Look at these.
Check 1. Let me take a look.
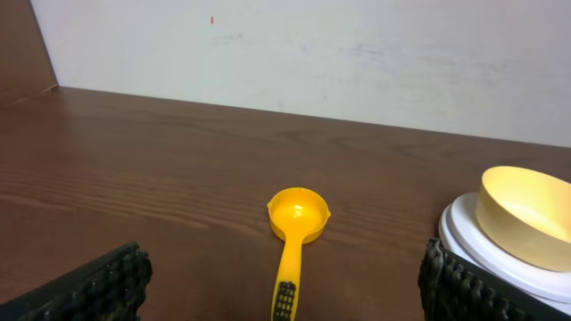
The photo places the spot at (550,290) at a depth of 254 mm.
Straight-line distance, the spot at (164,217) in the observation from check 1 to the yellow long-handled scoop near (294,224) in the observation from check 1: 148 mm.
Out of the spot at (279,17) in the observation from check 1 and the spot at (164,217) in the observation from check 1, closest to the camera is the spot at (164,217) in the observation from check 1.
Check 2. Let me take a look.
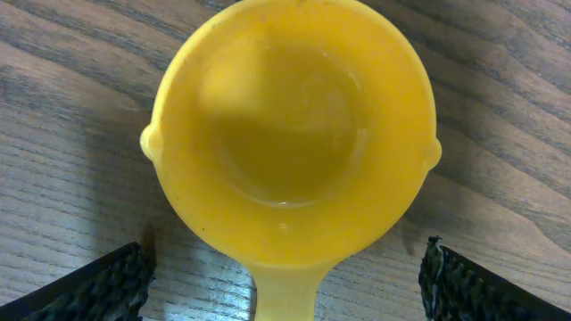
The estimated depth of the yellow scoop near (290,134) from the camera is 94 mm.
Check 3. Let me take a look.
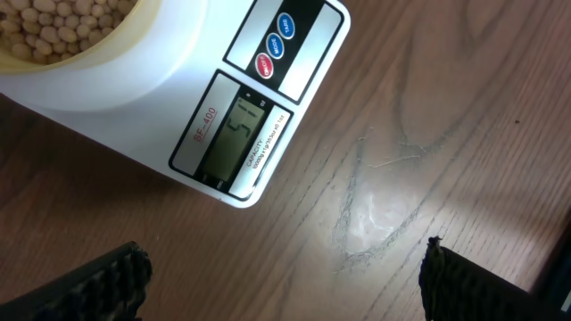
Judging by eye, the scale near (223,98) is 181 mm from the camera.
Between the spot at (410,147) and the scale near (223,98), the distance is 143 mm.
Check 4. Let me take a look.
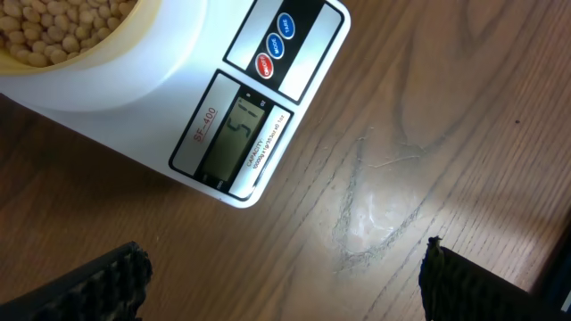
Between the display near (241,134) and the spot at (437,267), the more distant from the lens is the display near (241,134).
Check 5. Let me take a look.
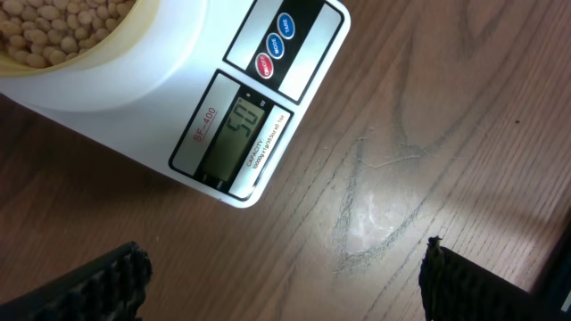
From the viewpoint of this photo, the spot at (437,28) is 216 mm away.
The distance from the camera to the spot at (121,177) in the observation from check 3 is 197 mm.
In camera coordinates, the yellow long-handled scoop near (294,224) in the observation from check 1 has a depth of 318 mm.
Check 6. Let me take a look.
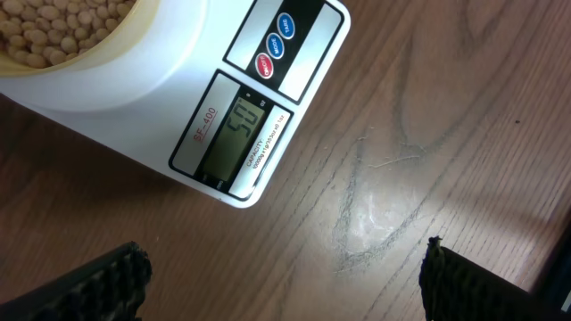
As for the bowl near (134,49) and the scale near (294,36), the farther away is the scale.
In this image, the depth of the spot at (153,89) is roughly 161 mm.
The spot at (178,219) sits 203 mm from the camera.
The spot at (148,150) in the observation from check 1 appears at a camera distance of 443 mm.
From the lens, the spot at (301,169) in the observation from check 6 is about 211 mm away.
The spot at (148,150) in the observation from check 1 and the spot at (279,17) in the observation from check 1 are 326 mm apart.
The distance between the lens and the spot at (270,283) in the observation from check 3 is 217 mm.
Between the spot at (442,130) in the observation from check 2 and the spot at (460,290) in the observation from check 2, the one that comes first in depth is the spot at (460,290) in the observation from check 2.
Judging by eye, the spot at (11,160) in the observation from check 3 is 187 mm from the camera.
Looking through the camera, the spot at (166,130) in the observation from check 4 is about 174 mm away.
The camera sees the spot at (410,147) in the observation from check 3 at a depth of 222 mm.
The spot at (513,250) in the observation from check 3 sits 240 mm from the camera.
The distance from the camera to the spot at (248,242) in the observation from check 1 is 308 mm.
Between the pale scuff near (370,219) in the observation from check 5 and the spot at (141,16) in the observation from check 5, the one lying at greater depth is the pale scuff near (370,219) in the observation from check 5.
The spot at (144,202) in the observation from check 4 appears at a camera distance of 199 mm.
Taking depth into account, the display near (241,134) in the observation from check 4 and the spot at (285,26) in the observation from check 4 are 74 mm apart.
